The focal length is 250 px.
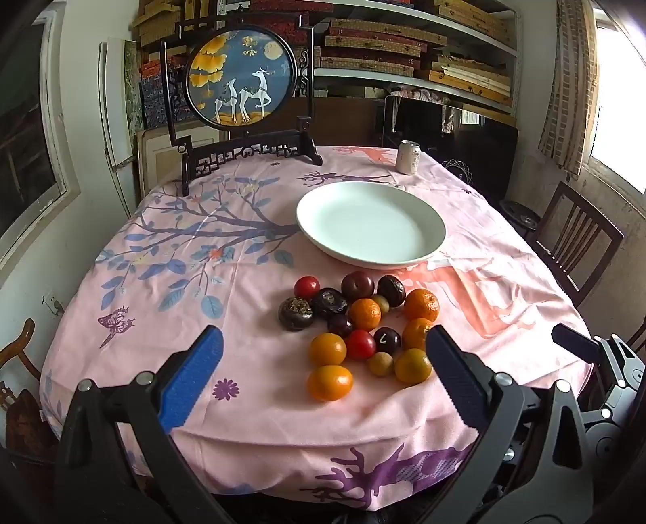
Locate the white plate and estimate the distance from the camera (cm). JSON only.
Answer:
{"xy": [428, 226], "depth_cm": 41.8}

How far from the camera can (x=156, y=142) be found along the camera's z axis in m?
1.147

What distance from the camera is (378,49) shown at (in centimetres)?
98.2

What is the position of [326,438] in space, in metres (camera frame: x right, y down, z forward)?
(0.003, 0.145, 0.158)

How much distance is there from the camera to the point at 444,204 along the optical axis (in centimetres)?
52.2

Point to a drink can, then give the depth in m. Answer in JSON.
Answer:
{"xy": [409, 157], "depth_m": 0.623}

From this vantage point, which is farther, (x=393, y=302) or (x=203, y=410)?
(x=393, y=302)

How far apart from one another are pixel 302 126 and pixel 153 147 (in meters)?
1.140

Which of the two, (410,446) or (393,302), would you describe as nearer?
(410,446)

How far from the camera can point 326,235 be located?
40.2cm

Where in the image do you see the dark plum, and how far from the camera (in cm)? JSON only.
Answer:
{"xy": [357, 284], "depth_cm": 28.8}

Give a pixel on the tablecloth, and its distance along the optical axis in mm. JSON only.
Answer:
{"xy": [250, 403], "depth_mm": 198}

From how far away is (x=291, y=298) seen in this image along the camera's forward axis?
28.2cm

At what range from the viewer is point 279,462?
0.149 m

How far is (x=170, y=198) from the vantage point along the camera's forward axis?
0.522 m

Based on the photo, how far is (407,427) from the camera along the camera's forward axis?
166 millimetres

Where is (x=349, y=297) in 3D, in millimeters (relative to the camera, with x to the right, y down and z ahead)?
(31, 49, 289)

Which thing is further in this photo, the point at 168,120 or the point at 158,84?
the point at 158,84

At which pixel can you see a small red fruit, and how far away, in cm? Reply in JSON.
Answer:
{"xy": [307, 287], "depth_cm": 29.4}

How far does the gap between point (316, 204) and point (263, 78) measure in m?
0.406

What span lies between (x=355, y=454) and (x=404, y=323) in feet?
0.549

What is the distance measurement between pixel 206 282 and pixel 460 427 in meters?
0.357
